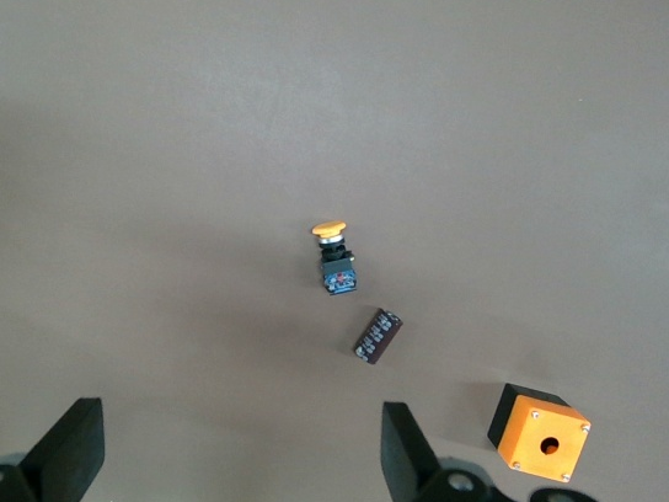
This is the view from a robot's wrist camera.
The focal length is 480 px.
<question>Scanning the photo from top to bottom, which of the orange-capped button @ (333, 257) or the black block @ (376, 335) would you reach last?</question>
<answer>The black block</answer>
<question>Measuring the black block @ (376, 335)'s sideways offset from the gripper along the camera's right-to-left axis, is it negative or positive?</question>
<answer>Negative</answer>
